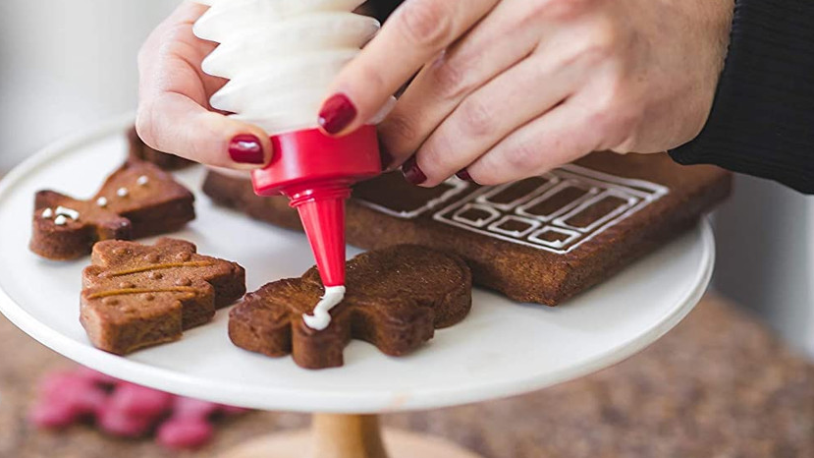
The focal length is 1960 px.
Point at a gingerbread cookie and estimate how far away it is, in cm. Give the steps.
Position in the image: (520, 217)
Edge pixels: (211, 198), (725, 198)
Size in pixels = 725 − 211 = 514 px
Actual size ≈ 20.0 cm
Distance = focal length × actual size / size in pixels = 1960 × 20.0 / 514 = 76.3 cm
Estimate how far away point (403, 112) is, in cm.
70.5
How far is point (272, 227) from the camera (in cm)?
79.3
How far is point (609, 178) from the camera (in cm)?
80.3
